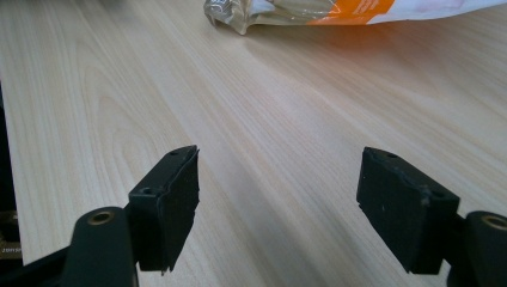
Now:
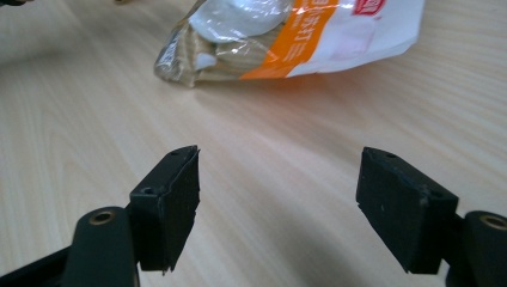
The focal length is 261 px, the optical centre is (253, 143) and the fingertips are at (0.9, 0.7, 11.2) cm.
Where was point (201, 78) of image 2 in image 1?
[258, 22]
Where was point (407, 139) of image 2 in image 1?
[486, 113]
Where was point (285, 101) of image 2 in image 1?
[345, 58]
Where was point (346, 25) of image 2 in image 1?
out of view
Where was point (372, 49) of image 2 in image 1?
[467, 5]
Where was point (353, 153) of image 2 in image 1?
[423, 122]
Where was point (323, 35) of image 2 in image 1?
out of view
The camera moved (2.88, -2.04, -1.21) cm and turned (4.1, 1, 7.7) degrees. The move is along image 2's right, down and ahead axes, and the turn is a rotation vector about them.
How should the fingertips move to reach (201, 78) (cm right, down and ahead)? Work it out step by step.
Same point in image 1: (258, 22)
Lens distortion: small
Without the rotation = (258, 22) rotated by (-4.1, -1, -7.7) degrees = (239, 45)
Parallax in x = 239 - 201 = 38 px
Pixels from centre = 239 - 253 = -14 px
Depth = (focal length × move right - pixels from centre × move ahead) / parallax = (261 × 2.88 - (-14) × (-1.21)) / 38 = (751.68 - 16.94) / 38 = 734.74 / 38 = 19.3 cm
Right of the camera = (x - centre x) × depth / focal length = (201 - 253) × 19.3 / 261 = -3.8 cm
Down from the camera = (y - centre y) × depth / focal length = (78 - 143) × 19.3 / 261 = -4.8 cm
From the fingertips = (right, down, depth) - fingertips = (-3.8, -4.8, 19.3) - (0.9, 0.7, 11.2) = (-4.7, -5.5, 8.1) cm
Would closing now pinch that exact spot? no
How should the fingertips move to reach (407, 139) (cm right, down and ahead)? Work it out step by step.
Same point in image 1: (486, 113)
Lens distortion: small
Without the rotation = (486, 113) rotated by (-4.1, -1, -7.7) degrees = (471, 102)
Parallax in x = 471 - 407 = 64 px
Pixels from centre = 471 - 253 = 218 px
Depth = (focal length × move right - pixels from centre × move ahead) / parallax = (261 × 2.88 - 218 × (-1.21)) / 64 = (751.68 - (-263.78)) / 64 = 1015.46 / 64 = 15.9 cm
Right of the camera = (x - centre x) × depth / focal length = (407 - 253) × 15.9 / 261 = 9.4 cm
Down from the camera = (y - centre y) × depth / focal length = (139 - 143) × 15.9 / 261 = -0.2 cm
From the fingertips = (right, down, depth) - fingertips = (9.4, -0.2, 15.9) - (0.9, 0.7, 11.2) = (8.5, -0.9, 4.7) cm
Would closing now pinch that exact spot? no
